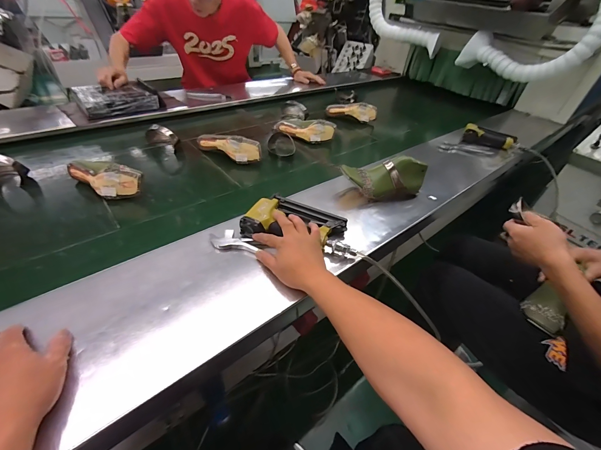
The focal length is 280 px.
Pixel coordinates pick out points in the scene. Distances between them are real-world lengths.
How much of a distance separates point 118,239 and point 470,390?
645 millimetres

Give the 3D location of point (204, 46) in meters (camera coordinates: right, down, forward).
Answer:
(-0.456, -0.848, 1.332)

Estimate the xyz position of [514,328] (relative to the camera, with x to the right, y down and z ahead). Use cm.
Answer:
(49.3, 24.0, 64.6)

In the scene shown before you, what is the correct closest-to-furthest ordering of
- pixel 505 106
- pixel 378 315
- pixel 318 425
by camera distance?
pixel 378 315 < pixel 318 425 < pixel 505 106

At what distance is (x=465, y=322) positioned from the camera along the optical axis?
28.78 inches

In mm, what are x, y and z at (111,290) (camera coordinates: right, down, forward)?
(-303, 105, 450)

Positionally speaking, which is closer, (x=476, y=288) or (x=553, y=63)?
(x=476, y=288)

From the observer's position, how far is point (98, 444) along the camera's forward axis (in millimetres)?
361

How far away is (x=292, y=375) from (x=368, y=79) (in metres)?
1.95

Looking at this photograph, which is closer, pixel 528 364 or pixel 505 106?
pixel 528 364

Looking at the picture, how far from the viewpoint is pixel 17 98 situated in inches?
43.37

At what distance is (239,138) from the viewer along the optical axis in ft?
2.75

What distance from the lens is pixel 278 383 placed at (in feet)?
3.27

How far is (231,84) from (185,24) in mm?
346

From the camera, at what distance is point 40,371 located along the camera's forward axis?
0.33 metres

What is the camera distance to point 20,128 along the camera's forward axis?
1114 mm

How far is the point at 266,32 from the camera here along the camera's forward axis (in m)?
1.49

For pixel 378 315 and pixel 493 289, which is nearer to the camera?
pixel 378 315

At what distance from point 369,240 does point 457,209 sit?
3.619 feet

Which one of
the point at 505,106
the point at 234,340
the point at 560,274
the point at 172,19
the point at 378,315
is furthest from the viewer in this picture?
the point at 505,106

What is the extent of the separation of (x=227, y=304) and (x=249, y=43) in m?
1.46

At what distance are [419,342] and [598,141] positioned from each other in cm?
154.5

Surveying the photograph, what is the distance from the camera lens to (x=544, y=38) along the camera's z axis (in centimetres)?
130.9
